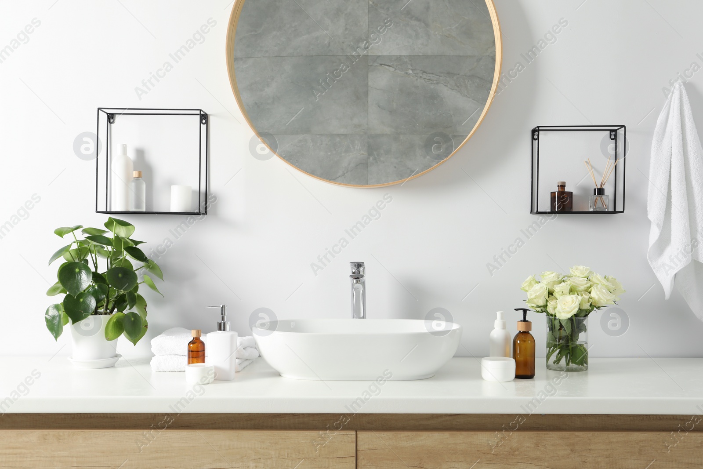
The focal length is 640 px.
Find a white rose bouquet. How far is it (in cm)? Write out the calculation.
Pixel: (569, 310)
Endpoints: (557, 369), (578, 266)
Size in the image = √((578 - 557)² + (369 - 266)²) = 105 px
Real size ≈ 27.2 cm
Distance from the camera = focal length × real size / size in the image = 640 × 27.2 / 105 = 165.8 cm
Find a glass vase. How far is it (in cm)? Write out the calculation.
Pixel: (567, 344)
Endpoints: (567, 319), (568, 370)
Size in the image = √((568 - 567)² + (370 - 319)²) = 51 px
Real size ≈ 13.4 cm
Distance from the camera = focal length × real size / size in the image = 640 × 13.4 / 51 = 168.2 cm
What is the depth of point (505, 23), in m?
1.902
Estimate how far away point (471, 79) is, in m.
1.887
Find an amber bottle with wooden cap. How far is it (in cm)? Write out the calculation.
Pixel: (523, 348)
Endpoints: (523, 308), (524, 379)
Size in the image = √((524 - 523)² + (379 - 308)²) = 71 px
Real size ≈ 17.8 cm
Distance from the camera = focal length × real size / size in the image = 640 × 17.8 / 71 = 160.5 cm
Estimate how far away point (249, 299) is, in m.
1.912
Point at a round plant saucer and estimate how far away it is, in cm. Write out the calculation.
Pixel: (95, 363)
Endpoints: (72, 364), (121, 356)
Size in the image = √((121 - 72)² + (364 - 356)²) = 50 px
Real size ≈ 13.4 cm
Distance from the camera = focal length × real size / size in the image = 640 × 13.4 / 50 = 171.5 cm
